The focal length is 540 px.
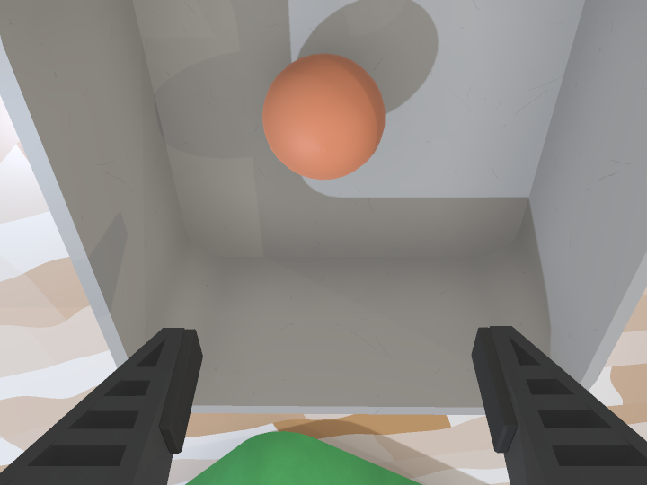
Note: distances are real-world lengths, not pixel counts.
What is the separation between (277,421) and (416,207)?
0.641ft

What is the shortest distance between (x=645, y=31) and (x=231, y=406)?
6.97 inches

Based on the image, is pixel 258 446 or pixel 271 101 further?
pixel 258 446

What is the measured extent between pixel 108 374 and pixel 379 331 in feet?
0.631

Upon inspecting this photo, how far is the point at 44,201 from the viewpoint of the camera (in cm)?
24.5

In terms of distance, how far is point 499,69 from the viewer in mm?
198

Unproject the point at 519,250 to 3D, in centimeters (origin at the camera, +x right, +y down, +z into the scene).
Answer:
(8.9, 0.3, 24.4)

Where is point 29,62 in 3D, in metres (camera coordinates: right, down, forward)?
(-0.067, -0.041, 0.122)

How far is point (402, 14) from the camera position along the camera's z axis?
18.6 cm

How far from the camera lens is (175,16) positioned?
18.8 centimetres

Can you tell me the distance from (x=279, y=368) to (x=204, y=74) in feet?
0.379

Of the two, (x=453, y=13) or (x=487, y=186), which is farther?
(x=487, y=186)

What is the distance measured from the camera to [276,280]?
247mm

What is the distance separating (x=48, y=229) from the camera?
255 mm

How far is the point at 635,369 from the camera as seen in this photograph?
31.7cm

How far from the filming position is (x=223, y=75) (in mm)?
201

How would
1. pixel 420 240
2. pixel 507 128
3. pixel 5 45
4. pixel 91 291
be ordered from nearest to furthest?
1. pixel 5 45
2. pixel 91 291
3. pixel 507 128
4. pixel 420 240
